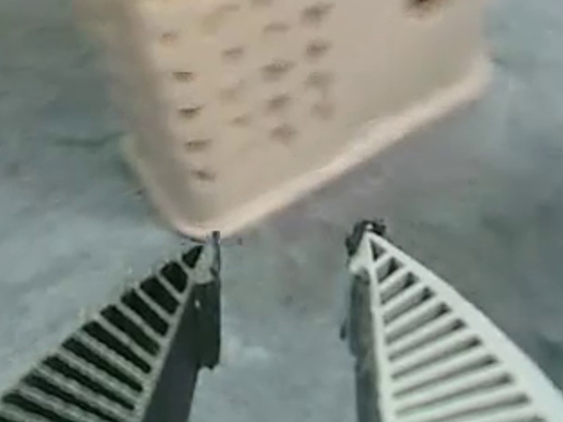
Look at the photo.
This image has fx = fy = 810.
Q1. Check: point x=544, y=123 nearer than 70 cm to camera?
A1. Yes

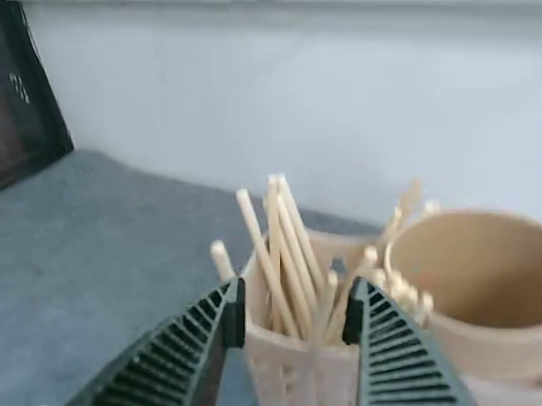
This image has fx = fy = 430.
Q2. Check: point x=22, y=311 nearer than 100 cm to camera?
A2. Yes

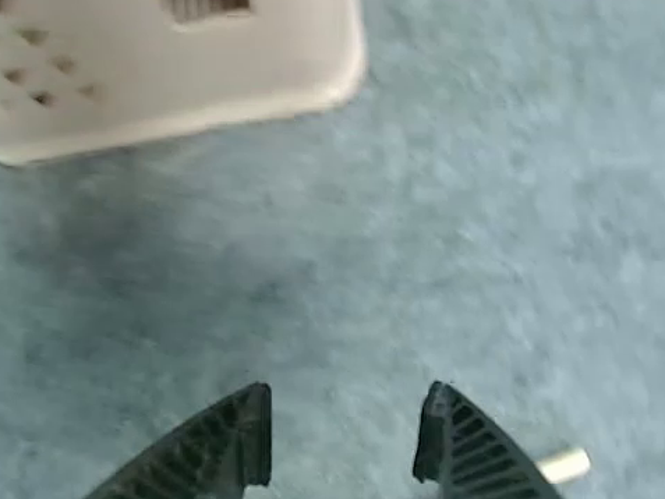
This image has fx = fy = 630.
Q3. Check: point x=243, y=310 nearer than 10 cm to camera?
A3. No

